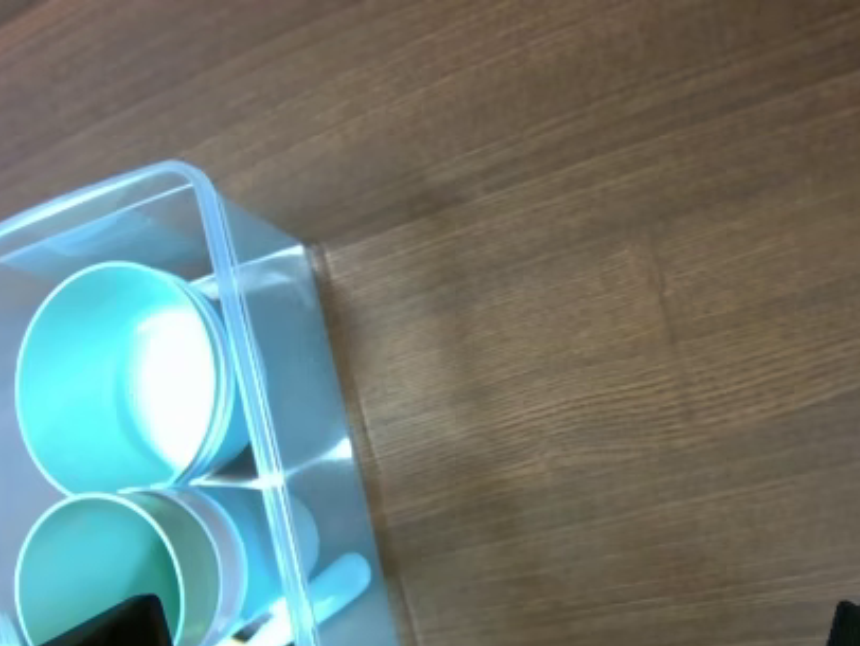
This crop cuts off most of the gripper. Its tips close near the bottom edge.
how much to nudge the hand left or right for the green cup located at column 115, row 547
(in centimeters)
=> 17.0 cm left
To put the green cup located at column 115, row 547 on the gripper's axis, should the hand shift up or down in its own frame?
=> down
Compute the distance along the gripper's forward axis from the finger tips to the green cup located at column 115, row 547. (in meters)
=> 0.158 m
